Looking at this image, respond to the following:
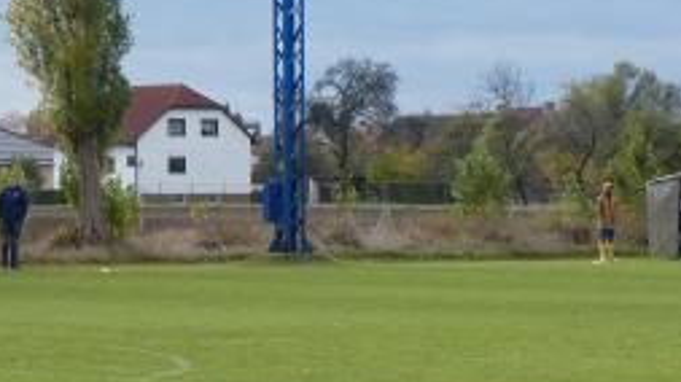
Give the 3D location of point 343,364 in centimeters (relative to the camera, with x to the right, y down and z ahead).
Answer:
(3, 169, 2284)

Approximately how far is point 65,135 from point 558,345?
3532cm

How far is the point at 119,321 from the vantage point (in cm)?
3047

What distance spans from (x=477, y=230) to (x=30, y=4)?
13554 millimetres

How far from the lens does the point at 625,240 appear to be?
213 feet

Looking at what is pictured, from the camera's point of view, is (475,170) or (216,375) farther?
(475,170)

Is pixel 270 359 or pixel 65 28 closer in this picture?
pixel 270 359

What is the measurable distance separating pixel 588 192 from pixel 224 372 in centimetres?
4592

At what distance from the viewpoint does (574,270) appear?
166 feet

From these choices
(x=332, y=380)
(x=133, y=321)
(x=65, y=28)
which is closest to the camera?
(x=332, y=380)

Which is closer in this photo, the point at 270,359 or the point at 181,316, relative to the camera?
the point at 270,359

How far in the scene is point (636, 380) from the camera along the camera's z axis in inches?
819

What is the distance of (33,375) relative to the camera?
21.4m

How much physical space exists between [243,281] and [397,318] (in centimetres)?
1425

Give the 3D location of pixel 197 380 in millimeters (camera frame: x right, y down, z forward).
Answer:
(-1278, 1700, 21018)

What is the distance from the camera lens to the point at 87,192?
58710mm

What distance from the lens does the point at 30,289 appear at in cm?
4091

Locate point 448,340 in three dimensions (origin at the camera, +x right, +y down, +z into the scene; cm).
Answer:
(121, 168, 2639)

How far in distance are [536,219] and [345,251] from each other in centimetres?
771

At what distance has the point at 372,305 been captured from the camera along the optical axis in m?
34.9

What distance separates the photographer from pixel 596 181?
77.1 meters

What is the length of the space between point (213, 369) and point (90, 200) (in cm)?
3666

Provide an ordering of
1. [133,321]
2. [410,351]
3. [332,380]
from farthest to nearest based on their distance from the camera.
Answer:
[133,321], [410,351], [332,380]
